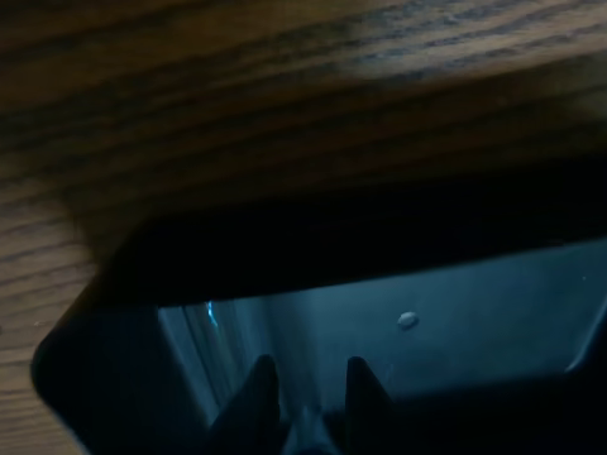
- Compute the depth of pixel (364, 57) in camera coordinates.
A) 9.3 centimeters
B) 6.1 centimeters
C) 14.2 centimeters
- A
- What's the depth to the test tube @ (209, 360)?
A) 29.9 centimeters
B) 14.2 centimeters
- B
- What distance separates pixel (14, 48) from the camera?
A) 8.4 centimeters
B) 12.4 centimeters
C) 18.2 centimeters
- A
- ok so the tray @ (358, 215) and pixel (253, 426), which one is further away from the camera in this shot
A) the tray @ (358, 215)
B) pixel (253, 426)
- A
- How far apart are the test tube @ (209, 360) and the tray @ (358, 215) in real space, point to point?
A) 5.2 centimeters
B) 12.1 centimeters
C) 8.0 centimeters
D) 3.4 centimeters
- C
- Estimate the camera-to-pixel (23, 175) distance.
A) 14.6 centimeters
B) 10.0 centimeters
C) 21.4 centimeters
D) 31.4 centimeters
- B
